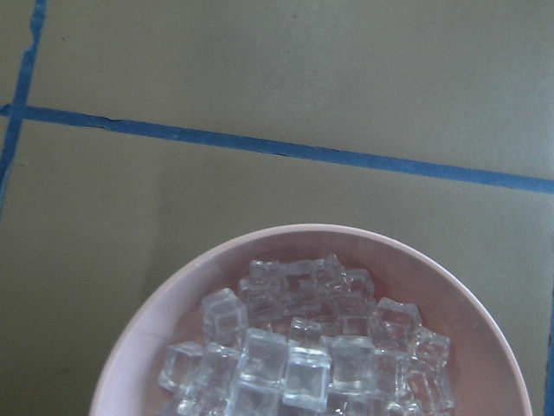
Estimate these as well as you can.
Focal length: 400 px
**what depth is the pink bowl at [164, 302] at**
19.2 cm.

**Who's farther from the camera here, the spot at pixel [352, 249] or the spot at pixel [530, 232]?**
The spot at pixel [530, 232].

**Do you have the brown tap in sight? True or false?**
False.

